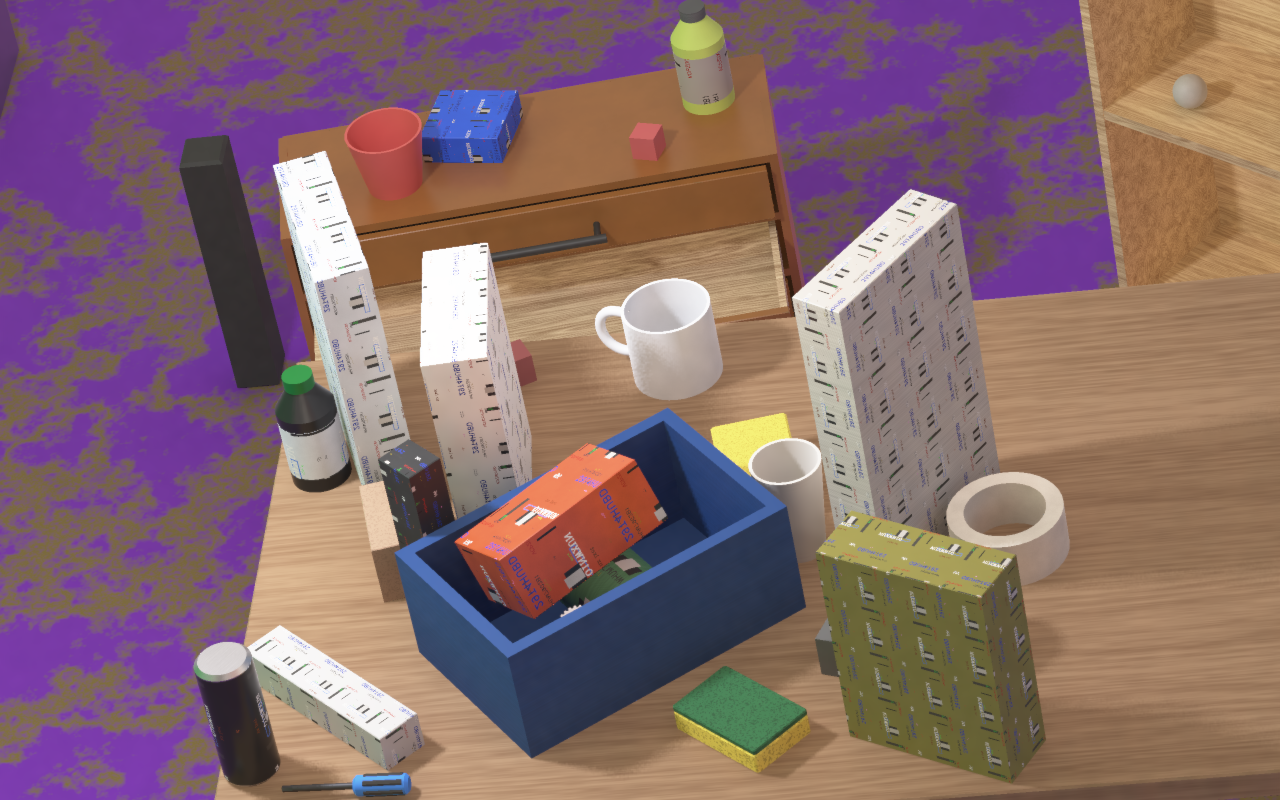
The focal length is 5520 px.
[request] Estimate how far from the lens the sponge at column 741, row 719 is. Use cm. Roughly is fine. Return JSON.
[reply] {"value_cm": 490}
[request] Which object has the greater depth, the spot at pixel column 539, row 477 or the spot at pixel column 292, row 41? Return JSON.
[reply] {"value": "spot at pixel column 292, row 41"}
[request] Order the spot at pixel column 916, row 106 and the screwdriver at column 364, row 785 by distance to the camera: which is closest? Return JSON.
[reply] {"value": "screwdriver at column 364, row 785"}
[request] How far from the camera would you say the box at column 898, row 368 is in cm? Roughly is fine. Return JSON.
[reply] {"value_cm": 495}
[request] How long would a straight line from the screwdriver at column 364, row 785 to the box at column 898, row 368 be in cm? Roughly is fine. Return JSON.
[reply] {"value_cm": 61}
